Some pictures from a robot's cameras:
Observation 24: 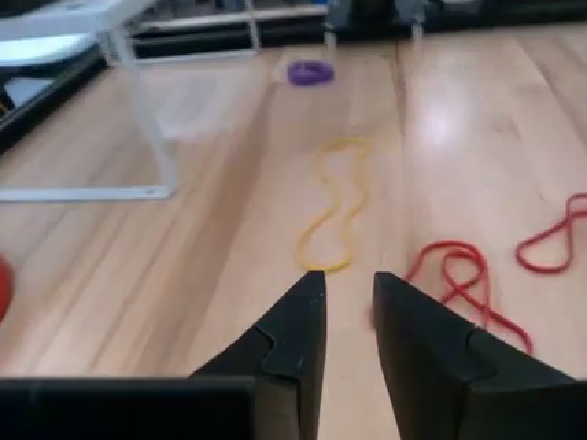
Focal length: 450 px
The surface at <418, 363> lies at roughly 72 mm from the camera.
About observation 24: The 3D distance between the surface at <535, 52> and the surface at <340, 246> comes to 357 mm.
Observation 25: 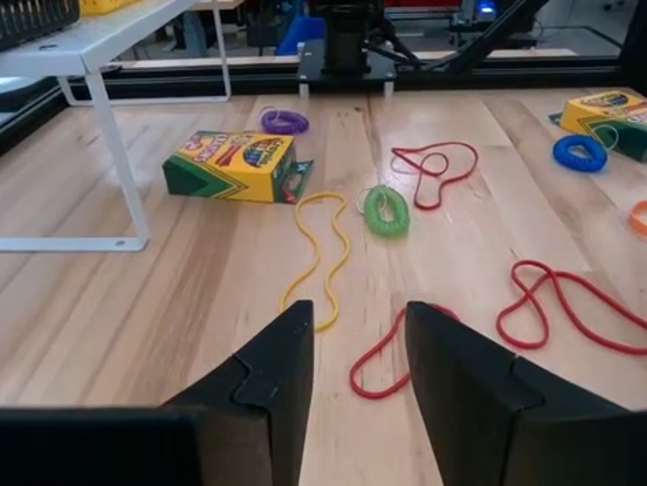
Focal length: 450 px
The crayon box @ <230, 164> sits 364 mm from the camera.
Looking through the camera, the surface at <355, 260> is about 305 mm away.
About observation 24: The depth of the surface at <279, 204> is 317 mm.
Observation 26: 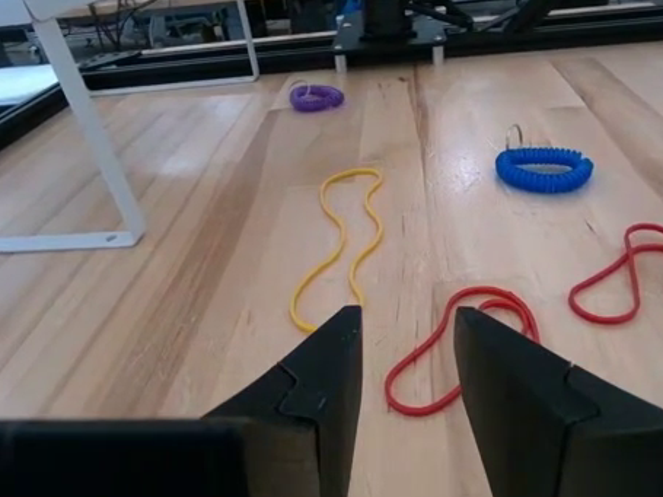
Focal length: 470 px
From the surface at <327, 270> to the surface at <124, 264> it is 121 mm.
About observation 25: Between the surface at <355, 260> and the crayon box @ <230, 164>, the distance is 138 mm.
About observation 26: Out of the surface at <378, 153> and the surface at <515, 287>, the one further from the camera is the surface at <378, 153>.
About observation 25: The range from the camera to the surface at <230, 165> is 364 mm.
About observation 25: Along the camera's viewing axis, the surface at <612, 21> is 3491 mm out.
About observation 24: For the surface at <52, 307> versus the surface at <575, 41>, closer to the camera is the surface at <52, 307>.
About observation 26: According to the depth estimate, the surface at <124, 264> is 281 mm from the camera.
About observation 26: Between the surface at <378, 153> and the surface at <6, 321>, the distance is 249 mm.
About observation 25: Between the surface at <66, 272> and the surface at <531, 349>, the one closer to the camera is the surface at <531, 349>.
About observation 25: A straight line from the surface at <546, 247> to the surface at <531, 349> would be 98 mm long.
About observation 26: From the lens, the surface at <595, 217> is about 250 mm away.
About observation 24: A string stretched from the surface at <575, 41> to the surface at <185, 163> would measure 439 mm.
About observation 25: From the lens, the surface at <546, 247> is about 309 mm away.
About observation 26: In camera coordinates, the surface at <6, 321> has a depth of 254 mm.
